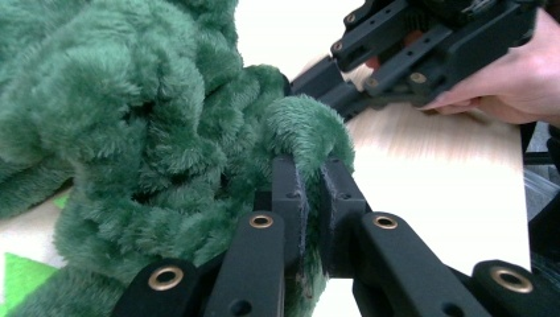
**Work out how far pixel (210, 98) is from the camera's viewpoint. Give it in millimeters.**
131 mm

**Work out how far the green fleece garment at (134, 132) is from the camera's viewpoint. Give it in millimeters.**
89 mm

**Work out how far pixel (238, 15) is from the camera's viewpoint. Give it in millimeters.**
250 mm

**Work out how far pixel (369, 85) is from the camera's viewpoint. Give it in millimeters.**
148 mm

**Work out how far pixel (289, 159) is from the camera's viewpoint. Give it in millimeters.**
99 mm

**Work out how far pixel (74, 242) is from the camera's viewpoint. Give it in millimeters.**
89 mm

